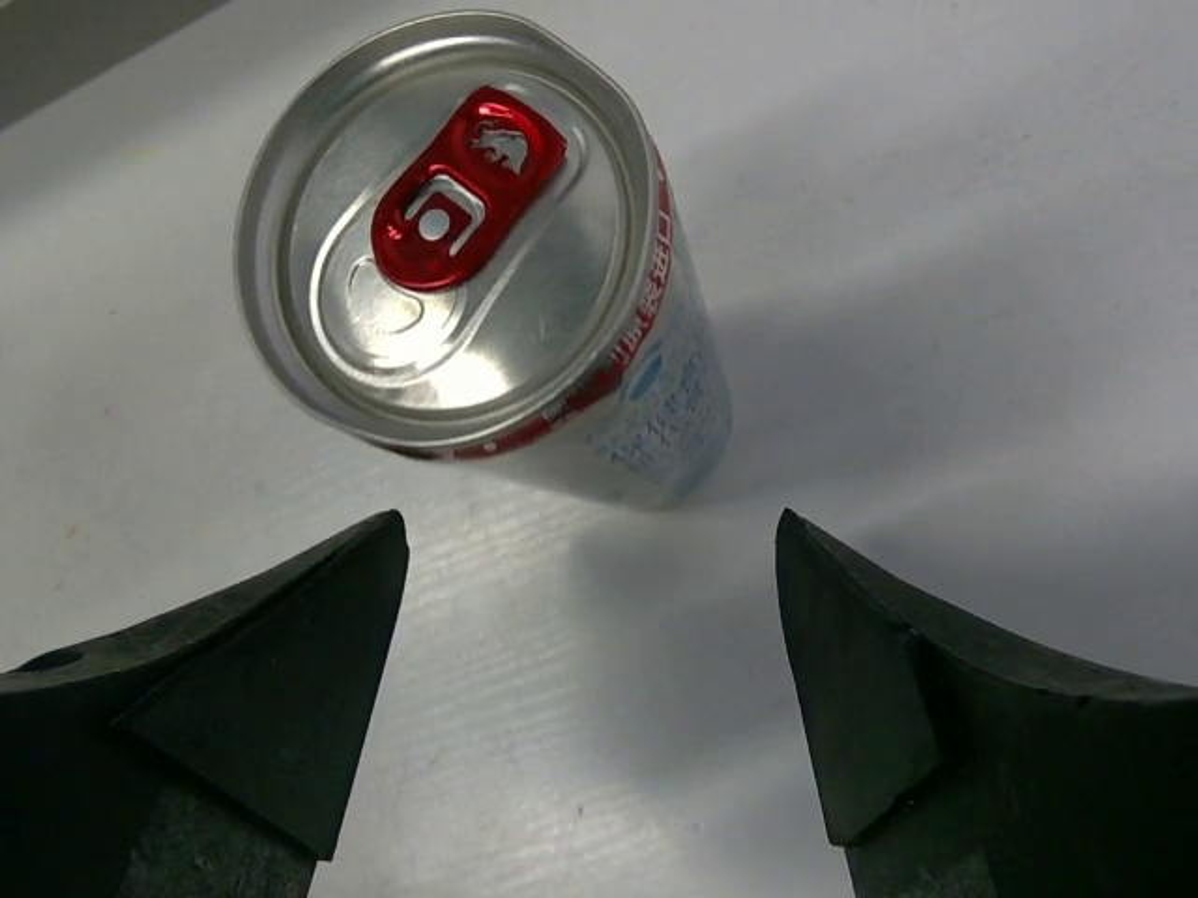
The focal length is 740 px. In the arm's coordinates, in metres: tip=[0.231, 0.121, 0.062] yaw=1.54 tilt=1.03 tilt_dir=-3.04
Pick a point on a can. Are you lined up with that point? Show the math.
Can: at (468, 285)
Going straight down, the gripper lands at: (645, 541)
Gap right in the image: about 0.005 m, ignoring height (the point only appears left of the landing spot because of the viewpoint)
Gap up in the image: about 0.027 m
Image right, in the arm's axes = (cos(yaw), sin(yaw)) = (cos(1.54), sin(1.54)) = (0.031, 1.000)
Image up, in the arm's axes = (-sin(yaw), cos(yaw)) = (-1.000, 0.031)
Move = gap right * image right + gap up * image up = 0.005 * (0.031, 1.000) + 0.027 * (-1.000, 0.031) = (-0.027, 0.006) m
Goal = tip + move = (0.231, 0.121) + (-0.027, 0.006) = (0.204, 0.127) m
Length of the move = sqrt((-0.027)^2 + 0.006^2) = 0.028 m
Lined up (within 0.02 m)? 0.028 >= 0.02, so no
